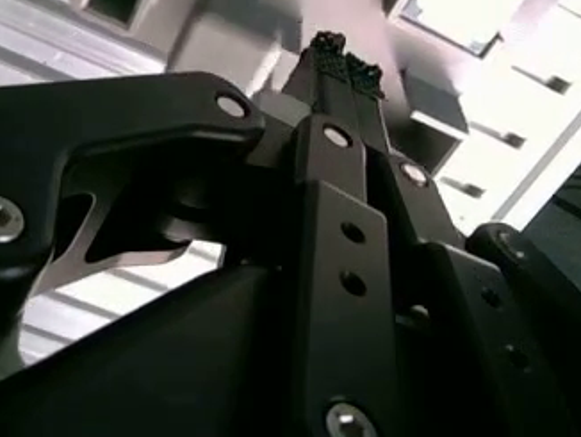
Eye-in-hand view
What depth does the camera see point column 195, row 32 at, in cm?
about 20.4 cm
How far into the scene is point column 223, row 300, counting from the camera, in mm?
about 82 mm
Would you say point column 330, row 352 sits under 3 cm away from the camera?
nope
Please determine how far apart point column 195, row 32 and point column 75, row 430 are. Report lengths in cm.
about 16.1 cm
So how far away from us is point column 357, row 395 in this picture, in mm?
about 70 mm
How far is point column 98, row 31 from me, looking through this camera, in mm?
about 359 mm
